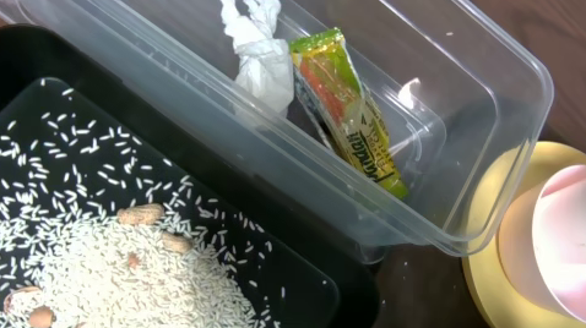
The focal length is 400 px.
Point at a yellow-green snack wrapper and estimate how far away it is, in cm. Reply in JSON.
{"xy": [343, 113], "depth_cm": 27.8}
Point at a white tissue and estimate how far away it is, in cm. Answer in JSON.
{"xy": [265, 77], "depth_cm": 25.4}
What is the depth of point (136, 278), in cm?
24.1
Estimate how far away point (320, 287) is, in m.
0.276
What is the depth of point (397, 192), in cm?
28.5
